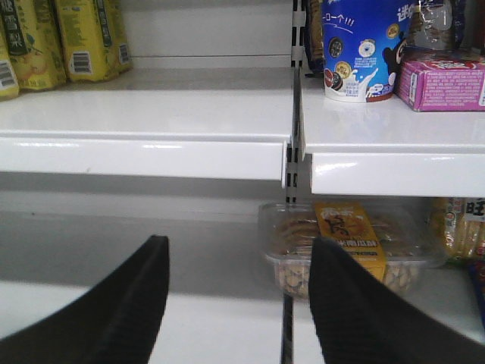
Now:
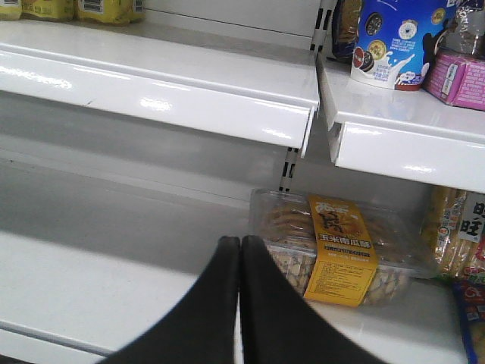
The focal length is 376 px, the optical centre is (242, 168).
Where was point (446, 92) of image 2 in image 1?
[412, 99]
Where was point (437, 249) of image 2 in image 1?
[447, 235]
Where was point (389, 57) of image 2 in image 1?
[355, 74]
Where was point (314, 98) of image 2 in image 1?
[286, 132]
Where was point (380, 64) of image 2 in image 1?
[348, 82]
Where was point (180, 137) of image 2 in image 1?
hidden
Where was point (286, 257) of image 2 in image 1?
[298, 267]
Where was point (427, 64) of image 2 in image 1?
[393, 73]
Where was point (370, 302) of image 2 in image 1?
hidden
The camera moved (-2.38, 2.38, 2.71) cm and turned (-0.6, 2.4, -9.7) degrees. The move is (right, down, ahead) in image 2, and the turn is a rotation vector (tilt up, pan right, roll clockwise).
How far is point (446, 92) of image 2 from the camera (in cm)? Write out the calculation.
Match in image 1: (412, 99)
Lens distortion: small
With the camera's turn undone = (412, 99) rotated by (0.6, -2.4, 9.7) degrees = (403, 124)
Disparity in x = 403 - 446 = -43 px
Pixels from centre = 403 - 242 = 161 px
Depth = (focal length * move right - pixels from centre * move ahead) / disparity = (376 * (-2.38) - 161 * 2.71) / (-43) = (-894.88 - 436.31) / (-43) = -1331.19 / (-43) = 31.0 cm
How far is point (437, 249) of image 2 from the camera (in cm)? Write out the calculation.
Match in image 1: (447, 235)
Lens distortion: small
With the camera's turn undone = (447, 235) rotated by (0.6, -2.4, 9.7) degrees = (413, 261)
Disparity in x = 413 - 437 = -24 px
Pixels from centre = 413 - 242 = 171 px
Depth = (focal length * move right - pixels from centre * move ahead) / disparity = (376 * (-2.38) - 171 * 2.71) / (-24) = (-894.88 - 463.41) / (-24) = -1358.29 / (-24) = 56.6 cm
